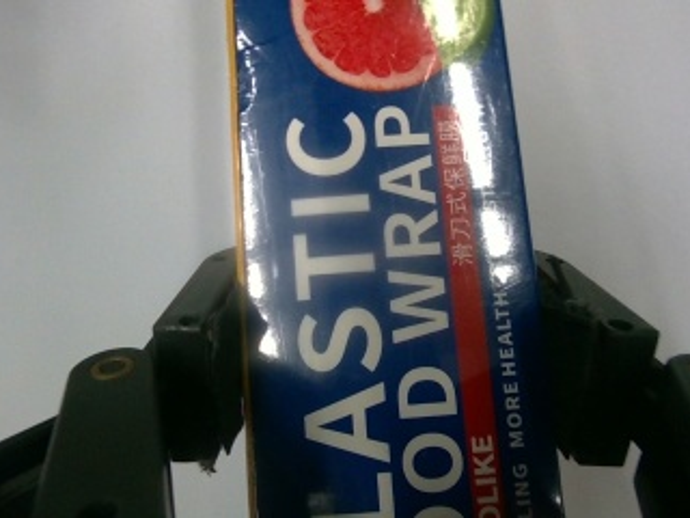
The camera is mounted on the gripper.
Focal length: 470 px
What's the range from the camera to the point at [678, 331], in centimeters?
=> Roughly 13.9 cm.
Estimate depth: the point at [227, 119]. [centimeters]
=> Roughly 14.2 cm.
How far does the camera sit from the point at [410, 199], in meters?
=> Roughly 0.075 m.
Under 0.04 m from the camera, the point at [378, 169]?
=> No.
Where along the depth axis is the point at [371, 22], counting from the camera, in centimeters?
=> Roughly 7.7 cm.
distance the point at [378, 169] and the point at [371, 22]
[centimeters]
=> Roughly 2.5 cm.
